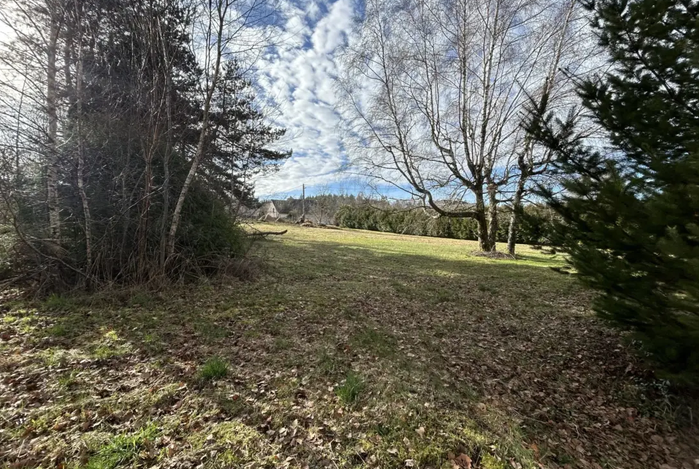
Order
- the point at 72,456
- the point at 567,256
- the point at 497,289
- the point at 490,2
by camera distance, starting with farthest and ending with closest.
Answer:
the point at 490,2, the point at 497,289, the point at 567,256, the point at 72,456

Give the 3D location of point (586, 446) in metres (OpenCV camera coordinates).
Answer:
(1.99, 1.79, 2.31)

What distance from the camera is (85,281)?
4.90 meters

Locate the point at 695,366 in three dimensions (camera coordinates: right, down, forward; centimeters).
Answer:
(291, 111, 231)

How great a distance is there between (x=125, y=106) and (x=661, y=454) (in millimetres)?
8956

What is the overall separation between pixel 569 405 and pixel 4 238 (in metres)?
8.67

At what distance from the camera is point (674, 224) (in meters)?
2.10

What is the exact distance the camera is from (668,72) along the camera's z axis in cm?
275

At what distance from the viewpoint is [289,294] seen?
19.2 feet

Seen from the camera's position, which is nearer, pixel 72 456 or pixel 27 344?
pixel 72 456

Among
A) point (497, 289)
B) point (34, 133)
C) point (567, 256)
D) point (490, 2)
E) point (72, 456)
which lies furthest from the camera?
point (490, 2)

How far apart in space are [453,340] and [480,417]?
167 cm

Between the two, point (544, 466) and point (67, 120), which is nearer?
point (544, 466)

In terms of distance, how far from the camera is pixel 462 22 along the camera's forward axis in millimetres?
9542

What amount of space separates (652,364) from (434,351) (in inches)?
86.3

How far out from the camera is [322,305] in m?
5.35

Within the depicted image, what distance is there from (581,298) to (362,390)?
6208 millimetres

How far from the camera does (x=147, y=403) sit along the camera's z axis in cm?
247

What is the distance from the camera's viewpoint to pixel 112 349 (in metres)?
3.32

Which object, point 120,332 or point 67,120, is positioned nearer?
point 120,332

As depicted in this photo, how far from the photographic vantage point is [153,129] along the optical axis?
5.34 meters

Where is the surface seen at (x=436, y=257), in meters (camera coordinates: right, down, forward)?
(3.84, 1.02, 12.06)

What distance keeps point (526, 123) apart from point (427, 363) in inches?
139
